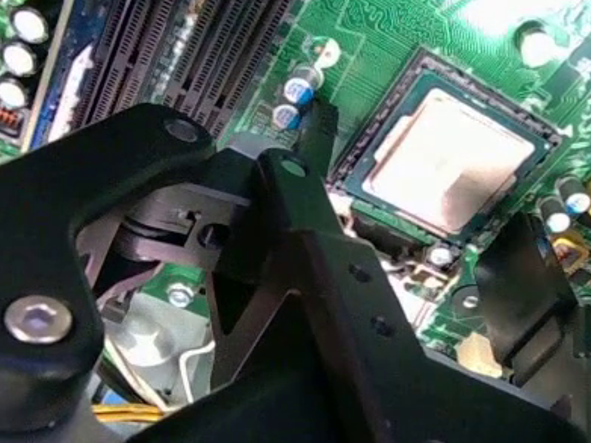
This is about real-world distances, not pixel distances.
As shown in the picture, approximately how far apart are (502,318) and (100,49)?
10.6 cm

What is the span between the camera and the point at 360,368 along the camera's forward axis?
7.1 centimetres

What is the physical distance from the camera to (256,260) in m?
0.109

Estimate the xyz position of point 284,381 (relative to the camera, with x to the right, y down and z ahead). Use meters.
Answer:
(-0.001, 0.020, 0.074)

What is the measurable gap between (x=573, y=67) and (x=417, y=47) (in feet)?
0.119

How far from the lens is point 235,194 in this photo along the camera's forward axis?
0.106 metres

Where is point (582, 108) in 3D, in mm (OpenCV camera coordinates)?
(69, -27, 137)

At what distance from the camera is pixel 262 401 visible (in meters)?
0.071

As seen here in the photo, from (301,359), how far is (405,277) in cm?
9.5

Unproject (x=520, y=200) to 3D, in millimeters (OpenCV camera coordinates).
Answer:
(60, -6, 154)

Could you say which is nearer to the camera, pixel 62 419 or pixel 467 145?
pixel 62 419

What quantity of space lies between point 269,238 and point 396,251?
0.242ft

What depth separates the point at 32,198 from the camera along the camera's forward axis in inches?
3.18

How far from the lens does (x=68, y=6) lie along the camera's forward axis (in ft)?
0.328

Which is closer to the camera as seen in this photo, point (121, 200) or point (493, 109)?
point (121, 200)

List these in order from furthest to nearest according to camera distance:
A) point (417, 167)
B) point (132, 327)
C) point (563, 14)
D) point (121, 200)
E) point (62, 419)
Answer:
1. point (132, 327)
2. point (417, 167)
3. point (563, 14)
4. point (121, 200)
5. point (62, 419)

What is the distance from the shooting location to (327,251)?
89 mm

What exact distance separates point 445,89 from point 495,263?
1.79 inches

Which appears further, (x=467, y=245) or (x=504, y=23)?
(x=467, y=245)

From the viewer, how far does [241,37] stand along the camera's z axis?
0.131m

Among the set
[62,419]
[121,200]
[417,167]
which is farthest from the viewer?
[417,167]

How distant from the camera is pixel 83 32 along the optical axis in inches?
4.54

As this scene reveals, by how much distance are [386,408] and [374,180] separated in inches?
3.46
